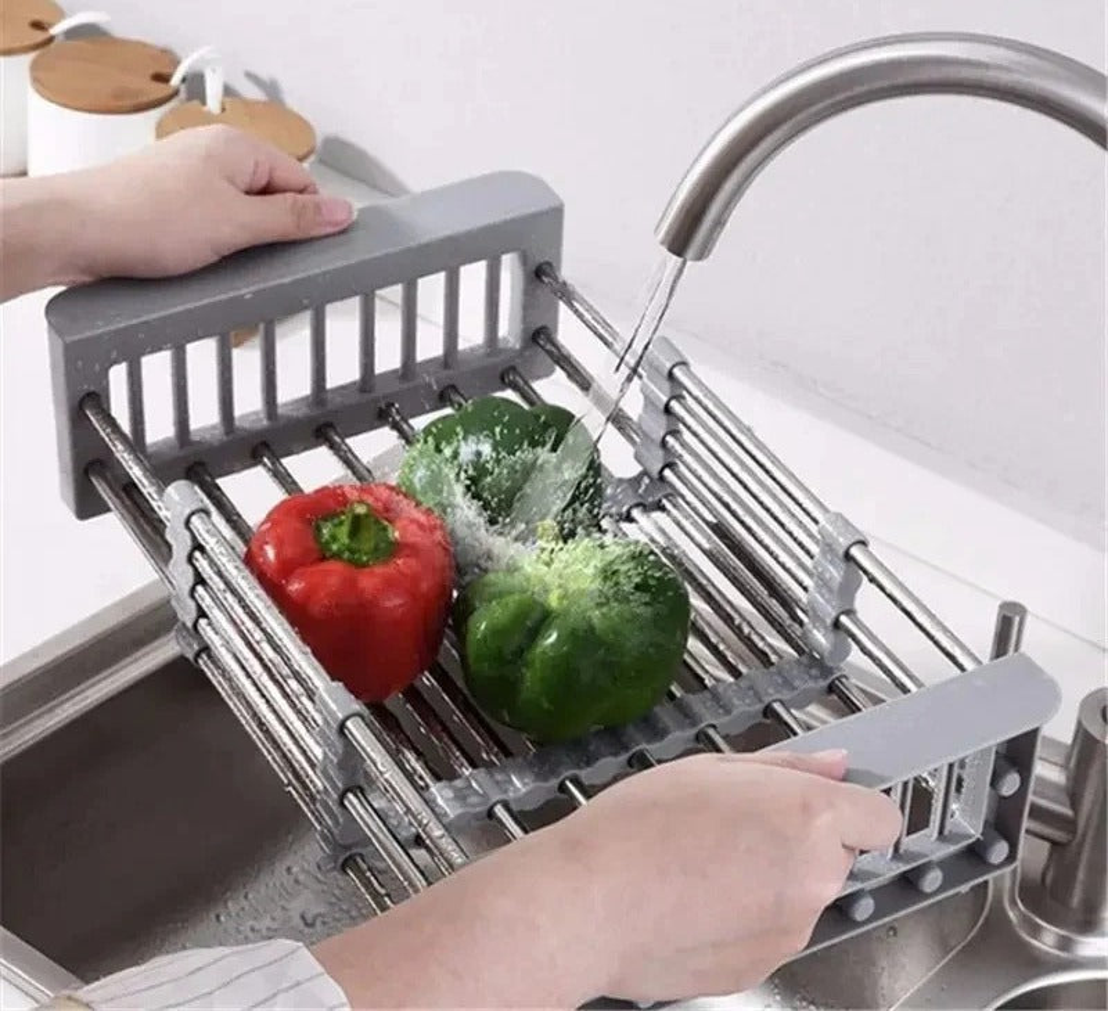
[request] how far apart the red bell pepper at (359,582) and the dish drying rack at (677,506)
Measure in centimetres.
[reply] 16.7 centimetres
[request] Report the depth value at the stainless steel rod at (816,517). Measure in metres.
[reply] 1.254 metres
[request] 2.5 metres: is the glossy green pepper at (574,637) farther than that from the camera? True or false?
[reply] False
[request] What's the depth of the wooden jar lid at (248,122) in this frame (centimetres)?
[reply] 171.8 centimetres
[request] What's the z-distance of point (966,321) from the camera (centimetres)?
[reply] 154.2 centimetres
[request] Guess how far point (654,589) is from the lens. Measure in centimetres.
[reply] 123.8 centimetres
